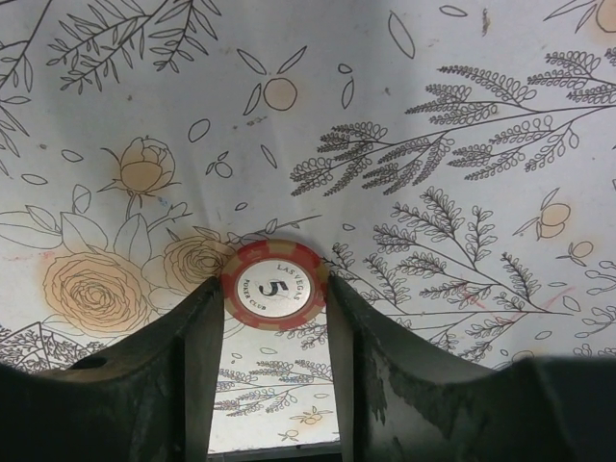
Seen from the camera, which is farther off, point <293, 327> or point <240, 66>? point <293, 327>
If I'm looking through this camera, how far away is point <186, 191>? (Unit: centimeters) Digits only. 12.9
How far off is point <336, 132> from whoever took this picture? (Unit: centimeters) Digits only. 12.3
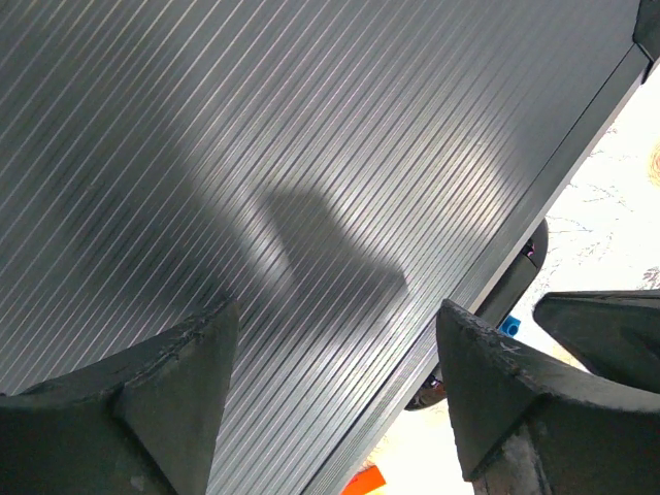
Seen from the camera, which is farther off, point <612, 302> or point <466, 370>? point <612, 302>
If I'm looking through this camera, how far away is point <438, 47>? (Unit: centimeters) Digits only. 15.4
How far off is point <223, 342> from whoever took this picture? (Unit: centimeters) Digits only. 12.9
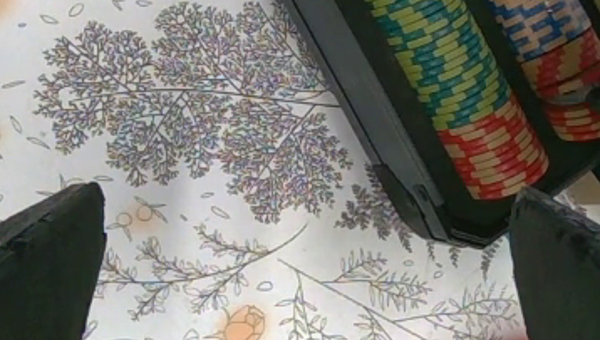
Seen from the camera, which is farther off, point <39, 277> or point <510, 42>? point <510, 42>
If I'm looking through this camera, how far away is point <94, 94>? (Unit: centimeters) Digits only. 31.2
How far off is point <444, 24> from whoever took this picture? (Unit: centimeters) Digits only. 28.7
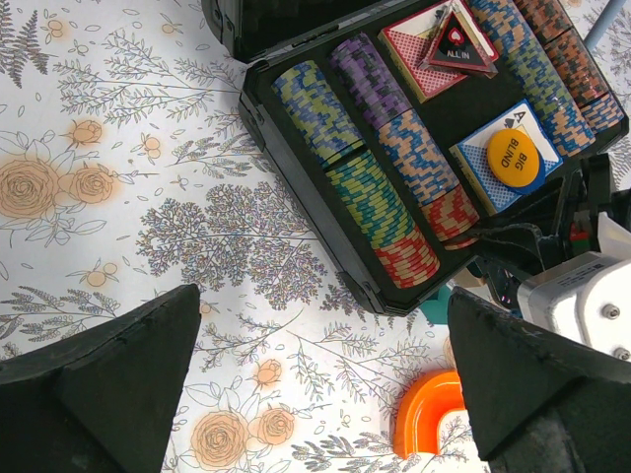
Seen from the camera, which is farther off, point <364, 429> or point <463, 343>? point <364, 429>
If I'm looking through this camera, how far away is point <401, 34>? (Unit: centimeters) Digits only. 33.4
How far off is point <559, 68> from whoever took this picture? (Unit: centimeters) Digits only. 38.7
